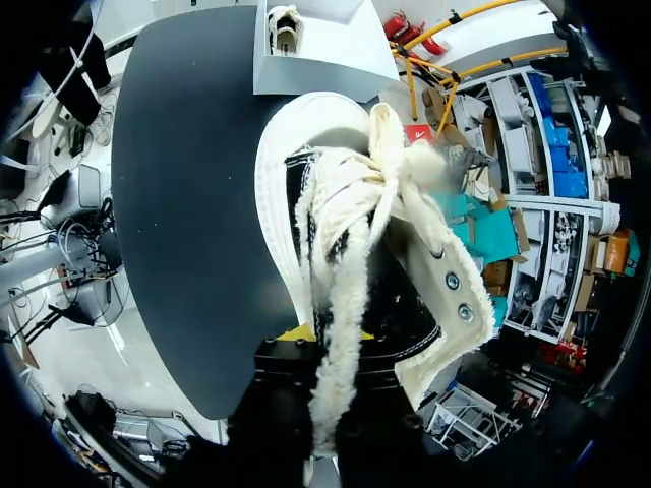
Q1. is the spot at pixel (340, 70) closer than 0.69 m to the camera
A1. yes

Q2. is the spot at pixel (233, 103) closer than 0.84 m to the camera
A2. yes

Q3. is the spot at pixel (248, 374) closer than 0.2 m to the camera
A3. no

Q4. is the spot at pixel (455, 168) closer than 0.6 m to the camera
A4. no

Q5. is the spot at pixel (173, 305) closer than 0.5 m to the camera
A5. yes

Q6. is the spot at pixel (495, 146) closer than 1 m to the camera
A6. no

